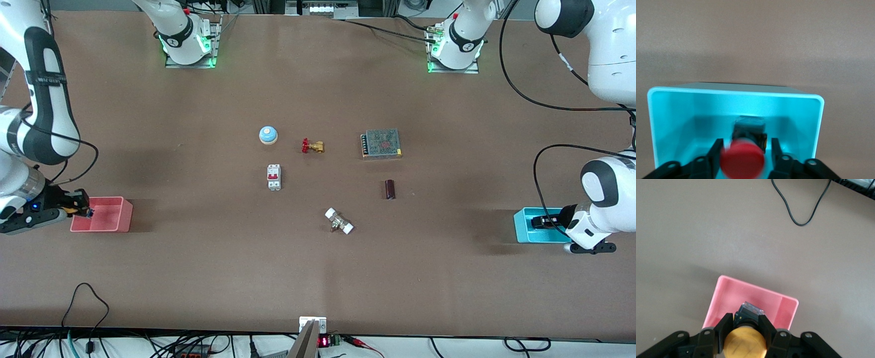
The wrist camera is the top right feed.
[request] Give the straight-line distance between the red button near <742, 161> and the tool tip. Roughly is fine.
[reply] 4 centimeters.
